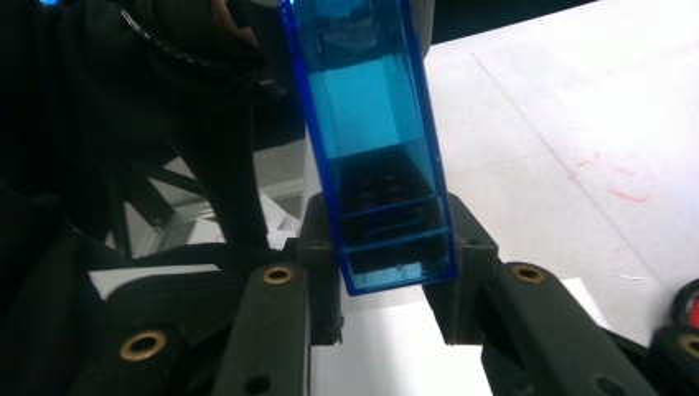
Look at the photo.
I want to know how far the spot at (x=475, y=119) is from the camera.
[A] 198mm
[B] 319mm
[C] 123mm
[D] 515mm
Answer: [B] 319mm
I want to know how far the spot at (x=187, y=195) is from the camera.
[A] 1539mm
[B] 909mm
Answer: [A] 1539mm
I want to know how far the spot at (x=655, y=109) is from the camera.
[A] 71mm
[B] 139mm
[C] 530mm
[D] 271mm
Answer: [D] 271mm
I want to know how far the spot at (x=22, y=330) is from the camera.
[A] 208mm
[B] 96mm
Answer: [A] 208mm
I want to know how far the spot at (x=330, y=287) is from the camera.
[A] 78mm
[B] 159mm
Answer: [A] 78mm
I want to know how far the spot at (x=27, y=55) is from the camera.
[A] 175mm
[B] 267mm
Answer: [B] 267mm
